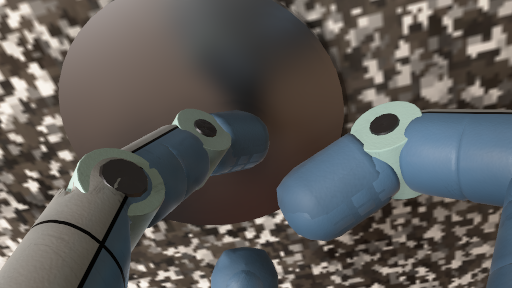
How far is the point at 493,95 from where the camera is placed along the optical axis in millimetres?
149

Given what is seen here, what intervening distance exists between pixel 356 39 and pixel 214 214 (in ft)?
0.294

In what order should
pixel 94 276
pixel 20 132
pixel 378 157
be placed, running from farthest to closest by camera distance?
1. pixel 20 132
2. pixel 378 157
3. pixel 94 276

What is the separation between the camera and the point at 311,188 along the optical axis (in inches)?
3.56

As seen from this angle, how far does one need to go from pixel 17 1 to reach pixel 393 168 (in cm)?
12.0

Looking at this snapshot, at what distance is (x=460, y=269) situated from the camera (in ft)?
0.661

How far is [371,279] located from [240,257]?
0.118 metres

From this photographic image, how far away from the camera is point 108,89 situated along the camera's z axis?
14.4 cm

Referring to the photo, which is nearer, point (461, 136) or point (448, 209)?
point (461, 136)

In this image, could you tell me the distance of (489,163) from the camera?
2.94 inches

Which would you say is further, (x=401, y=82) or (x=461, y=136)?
(x=401, y=82)

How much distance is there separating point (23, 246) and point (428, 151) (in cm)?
7.3

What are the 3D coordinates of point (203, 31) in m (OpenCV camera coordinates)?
(-0.016, -0.035, 0.132)

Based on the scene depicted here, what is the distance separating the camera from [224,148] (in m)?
0.110

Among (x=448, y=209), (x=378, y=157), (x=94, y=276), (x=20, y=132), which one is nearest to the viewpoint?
(x=94, y=276)

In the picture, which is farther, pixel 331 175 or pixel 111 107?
pixel 111 107

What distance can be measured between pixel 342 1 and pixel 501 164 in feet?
0.248

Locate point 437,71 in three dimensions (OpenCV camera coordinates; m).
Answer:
(0.061, -0.024, 0.143)

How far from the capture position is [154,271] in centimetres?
20.2

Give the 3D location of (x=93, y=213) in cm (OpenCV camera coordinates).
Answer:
(-2.8, 1.2, 7.2)

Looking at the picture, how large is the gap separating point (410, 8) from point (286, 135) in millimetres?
58

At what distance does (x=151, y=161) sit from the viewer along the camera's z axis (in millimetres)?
90

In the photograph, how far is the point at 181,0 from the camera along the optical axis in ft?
0.416
